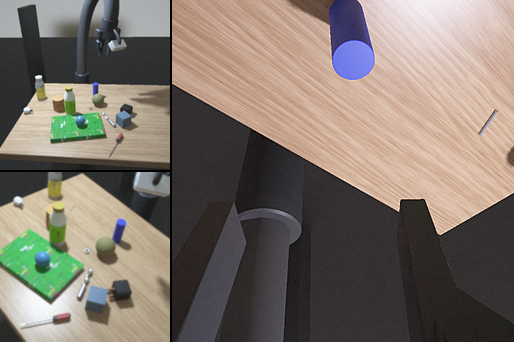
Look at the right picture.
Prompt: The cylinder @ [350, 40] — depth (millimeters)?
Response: 209 mm

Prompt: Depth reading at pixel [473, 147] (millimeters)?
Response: 384 mm

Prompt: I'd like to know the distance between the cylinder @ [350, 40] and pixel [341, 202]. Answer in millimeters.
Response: 1431 mm

